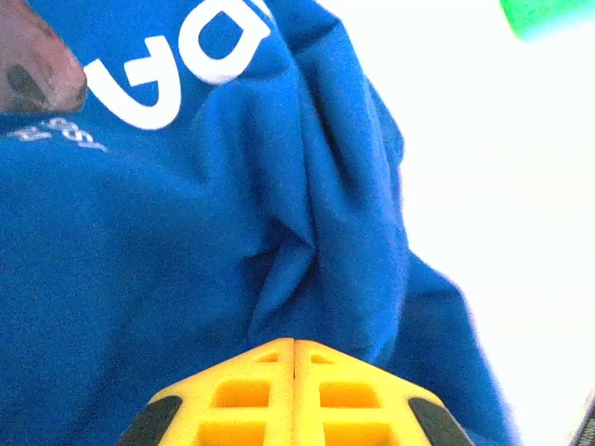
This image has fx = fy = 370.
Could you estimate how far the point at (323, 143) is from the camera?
About 0.122 meters.

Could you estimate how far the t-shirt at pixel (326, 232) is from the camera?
About 0.118 meters.

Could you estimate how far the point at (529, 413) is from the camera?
About 0.266 meters.

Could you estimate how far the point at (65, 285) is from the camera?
About 0.095 meters.

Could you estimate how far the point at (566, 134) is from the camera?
About 0.376 meters.

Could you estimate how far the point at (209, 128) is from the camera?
About 0.112 meters.

